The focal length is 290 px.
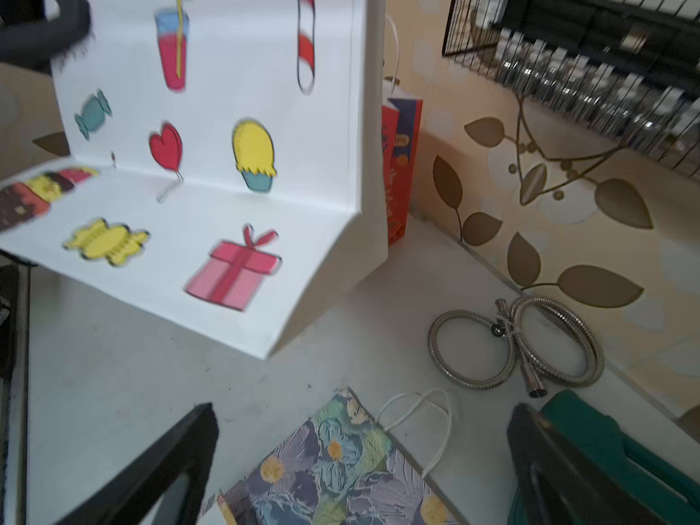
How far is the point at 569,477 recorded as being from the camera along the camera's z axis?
0.068 meters

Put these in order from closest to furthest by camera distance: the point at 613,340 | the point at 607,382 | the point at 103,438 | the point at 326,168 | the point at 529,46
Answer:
1. the point at 326,168
2. the point at 529,46
3. the point at 103,438
4. the point at 607,382
5. the point at 613,340

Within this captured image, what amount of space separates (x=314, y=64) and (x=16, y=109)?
0.739 m

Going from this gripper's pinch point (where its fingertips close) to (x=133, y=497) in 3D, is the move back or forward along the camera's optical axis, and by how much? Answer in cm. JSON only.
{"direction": "back", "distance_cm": 3.1}

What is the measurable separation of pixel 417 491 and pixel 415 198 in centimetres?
53.0

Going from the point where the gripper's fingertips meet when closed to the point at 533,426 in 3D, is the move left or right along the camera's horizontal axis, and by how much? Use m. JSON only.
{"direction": "right", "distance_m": 0.048}

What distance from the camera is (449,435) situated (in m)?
0.378

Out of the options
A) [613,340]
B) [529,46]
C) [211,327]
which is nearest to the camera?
[211,327]

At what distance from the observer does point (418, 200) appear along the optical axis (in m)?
0.683

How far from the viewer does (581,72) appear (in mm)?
272

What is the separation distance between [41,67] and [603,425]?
61.4 cm

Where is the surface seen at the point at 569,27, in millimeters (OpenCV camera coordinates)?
(206, -206, 263)

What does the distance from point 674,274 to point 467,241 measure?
0.314 metres

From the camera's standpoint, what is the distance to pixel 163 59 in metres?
0.167

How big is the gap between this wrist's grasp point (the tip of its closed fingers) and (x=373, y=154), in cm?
10.8

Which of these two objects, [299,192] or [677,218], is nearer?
[299,192]

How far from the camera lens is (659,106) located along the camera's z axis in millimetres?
241

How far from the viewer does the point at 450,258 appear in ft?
2.003

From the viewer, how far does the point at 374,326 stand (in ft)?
1.601

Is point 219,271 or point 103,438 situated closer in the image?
point 219,271

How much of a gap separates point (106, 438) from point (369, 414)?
0.317 meters

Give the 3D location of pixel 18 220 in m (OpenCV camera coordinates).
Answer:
(-0.189, -0.022, 0.175)

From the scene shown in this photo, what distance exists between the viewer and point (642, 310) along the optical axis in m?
0.437

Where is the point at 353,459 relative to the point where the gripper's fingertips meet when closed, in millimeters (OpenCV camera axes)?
(0, 170, 258)

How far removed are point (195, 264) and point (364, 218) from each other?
82mm

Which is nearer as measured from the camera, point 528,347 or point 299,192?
point 299,192

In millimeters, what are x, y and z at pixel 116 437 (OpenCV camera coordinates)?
(-279, 195, 367)
